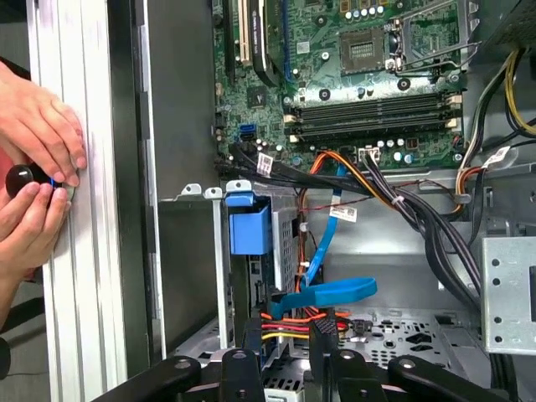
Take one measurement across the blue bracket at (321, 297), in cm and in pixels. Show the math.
True size ≈ 1.2 cm
Edge pixels: (319, 285), (324, 307)
Size in the image = √((324 − 319)² + (307 − 285)²) = 23 px
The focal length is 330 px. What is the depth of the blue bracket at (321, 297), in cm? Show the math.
Depth = focal length × true size / size in the image = 330 × 1.2 / 23 = 17.2 cm
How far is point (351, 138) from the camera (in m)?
0.325
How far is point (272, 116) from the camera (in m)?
0.353
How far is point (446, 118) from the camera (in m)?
0.292
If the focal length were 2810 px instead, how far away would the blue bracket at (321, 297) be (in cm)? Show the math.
Depth = focal length × true size / size in the image = 2810 × 1.2 / 23 = 146.6 cm
